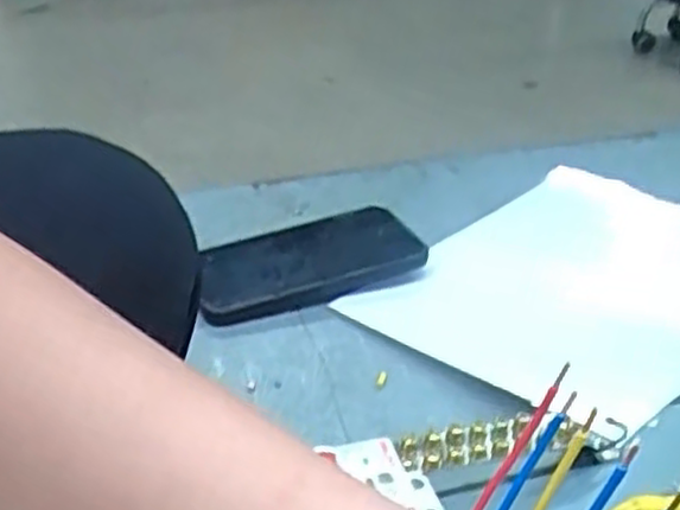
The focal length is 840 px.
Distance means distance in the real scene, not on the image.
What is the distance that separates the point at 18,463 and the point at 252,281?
0.374 meters

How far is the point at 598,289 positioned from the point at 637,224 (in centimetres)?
5.9

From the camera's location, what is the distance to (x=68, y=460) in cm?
21.3

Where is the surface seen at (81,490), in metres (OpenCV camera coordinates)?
(-0.068, 0.062, 0.211)

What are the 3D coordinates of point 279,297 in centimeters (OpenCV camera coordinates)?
(-4.2, 3.0, 57.4)

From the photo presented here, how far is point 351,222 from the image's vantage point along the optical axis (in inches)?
25.33

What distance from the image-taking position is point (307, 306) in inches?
22.35

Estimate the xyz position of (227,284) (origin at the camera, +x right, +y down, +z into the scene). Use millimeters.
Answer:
(-80, 21, 588)

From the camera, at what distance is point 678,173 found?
84.3cm

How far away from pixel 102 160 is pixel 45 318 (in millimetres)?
164

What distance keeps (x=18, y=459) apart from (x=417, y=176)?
23.53 inches

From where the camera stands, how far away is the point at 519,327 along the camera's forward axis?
0.702 m

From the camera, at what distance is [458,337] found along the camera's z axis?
0.723 m

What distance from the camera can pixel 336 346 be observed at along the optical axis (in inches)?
21.32

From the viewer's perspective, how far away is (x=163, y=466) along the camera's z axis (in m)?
0.213

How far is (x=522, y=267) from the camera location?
68.4 centimetres
